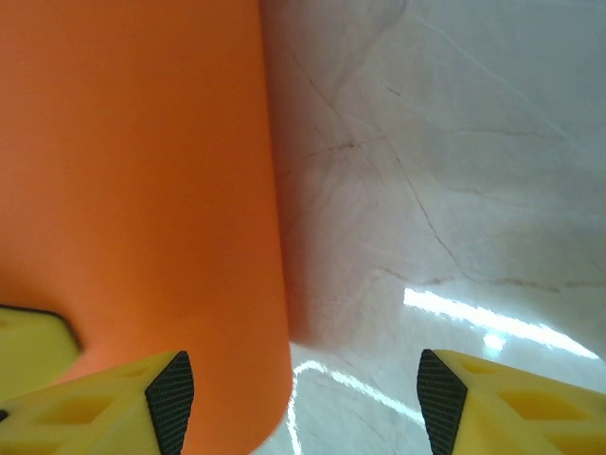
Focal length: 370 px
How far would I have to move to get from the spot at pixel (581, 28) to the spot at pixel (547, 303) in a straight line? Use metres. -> 0.066 m.
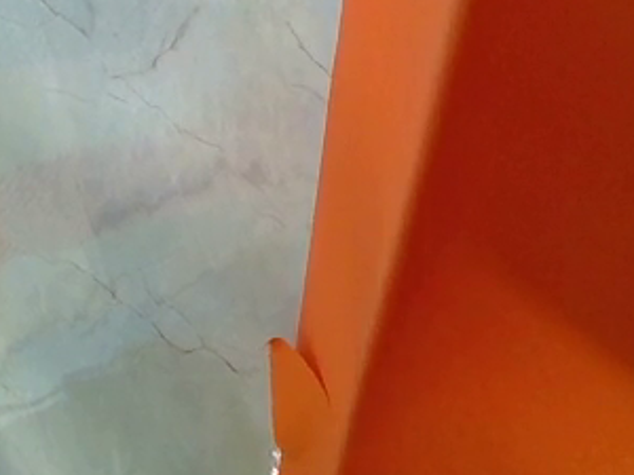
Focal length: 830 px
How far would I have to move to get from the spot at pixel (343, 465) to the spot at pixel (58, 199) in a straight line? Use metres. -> 0.124 m.
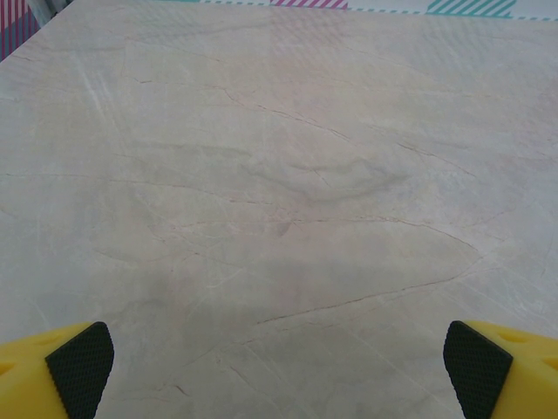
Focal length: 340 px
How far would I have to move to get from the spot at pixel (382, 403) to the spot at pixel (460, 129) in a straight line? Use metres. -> 0.187 m.
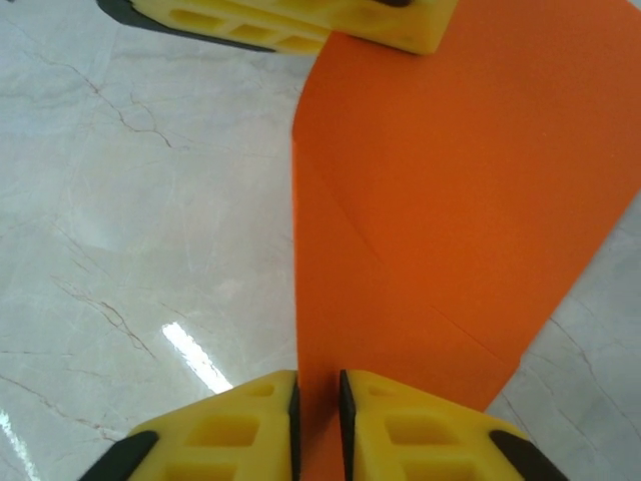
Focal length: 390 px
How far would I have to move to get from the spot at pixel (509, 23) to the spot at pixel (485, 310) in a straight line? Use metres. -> 0.079 m.
